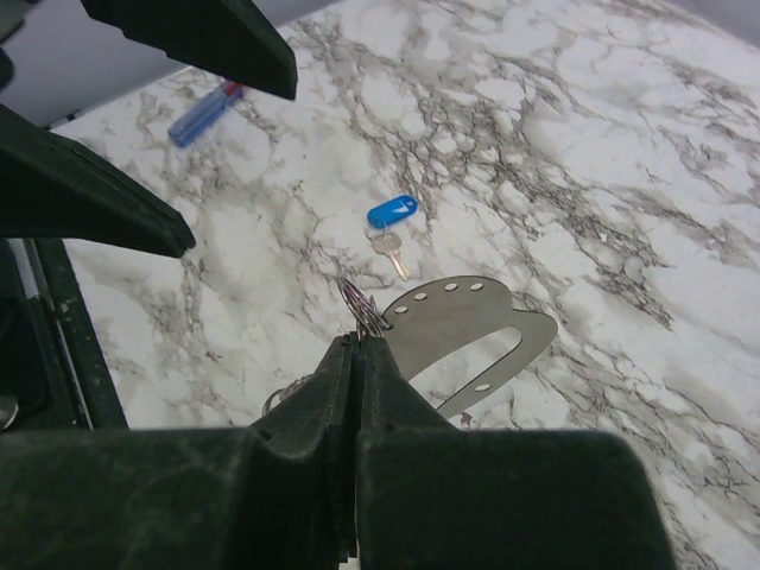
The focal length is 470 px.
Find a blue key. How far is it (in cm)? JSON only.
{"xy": [391, 213], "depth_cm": 41.5}
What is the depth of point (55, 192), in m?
0.10
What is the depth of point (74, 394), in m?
0.36
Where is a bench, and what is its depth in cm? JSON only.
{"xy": [618, 153], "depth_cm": 43.6}
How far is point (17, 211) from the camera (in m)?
0.11
